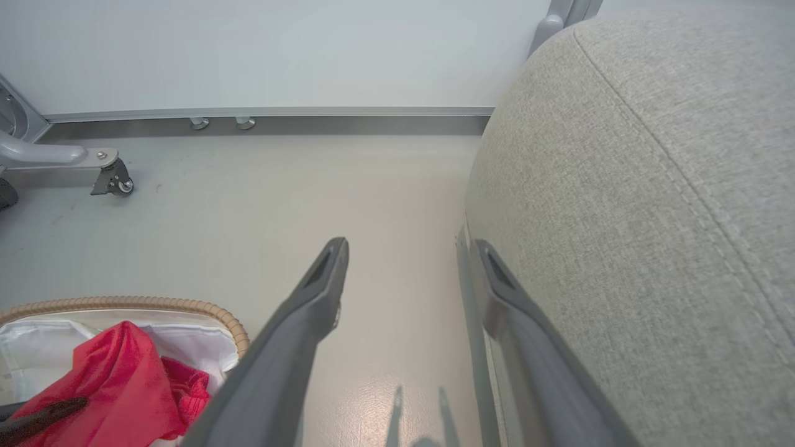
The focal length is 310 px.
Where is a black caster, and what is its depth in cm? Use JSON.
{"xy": [114, 182], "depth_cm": 51.3}
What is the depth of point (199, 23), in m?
0.45
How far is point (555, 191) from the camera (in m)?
0.18
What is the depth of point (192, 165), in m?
0.59
